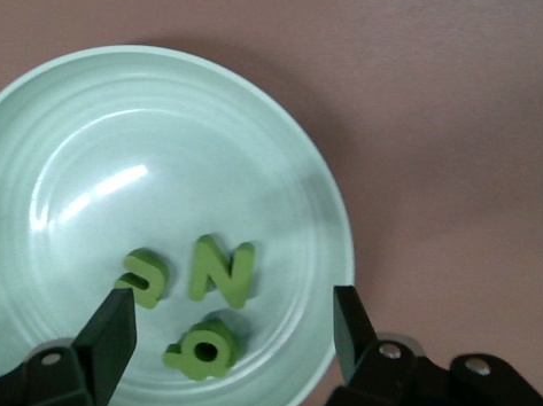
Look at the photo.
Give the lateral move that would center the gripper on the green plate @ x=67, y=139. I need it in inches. Maybe 3.4 in to the left.
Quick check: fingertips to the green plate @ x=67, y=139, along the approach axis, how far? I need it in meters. About 0.065 m, forward only.
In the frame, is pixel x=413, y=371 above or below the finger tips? In the frame, pixel x=413, y=371 is below the finger tips.
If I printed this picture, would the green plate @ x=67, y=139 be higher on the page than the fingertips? Yes.
